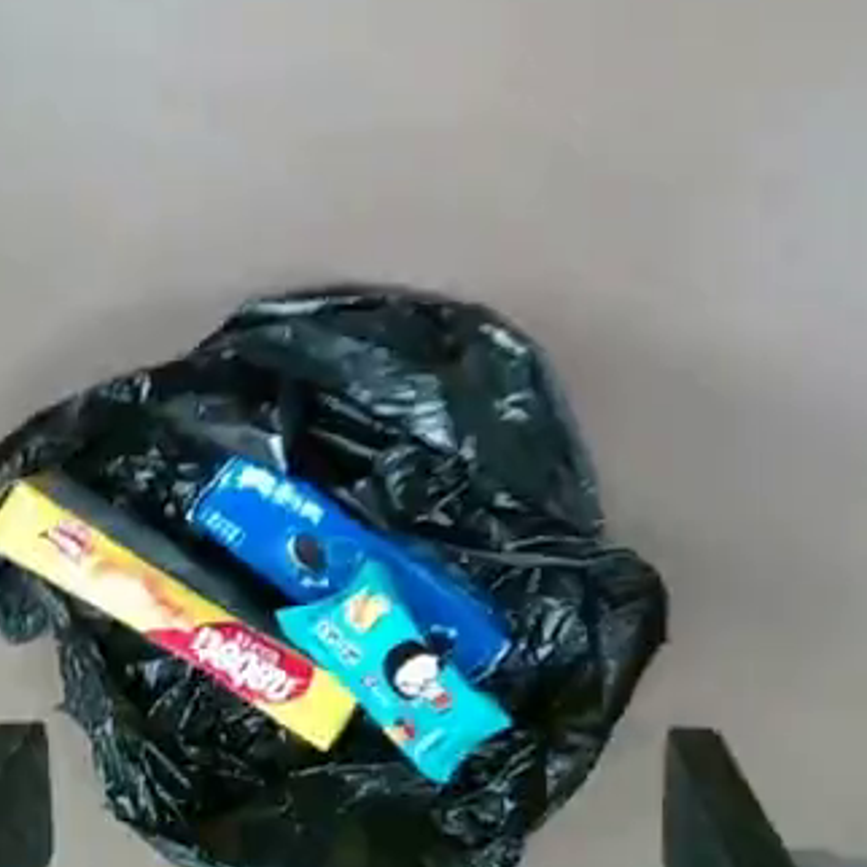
jaw tips to the blue-and-white pouch near <286, 529> forward along the gripper's axis	14.8 inches
end effector lateral offset to the blue-and-white pouch near <286, 529>	left: 2.6 inches
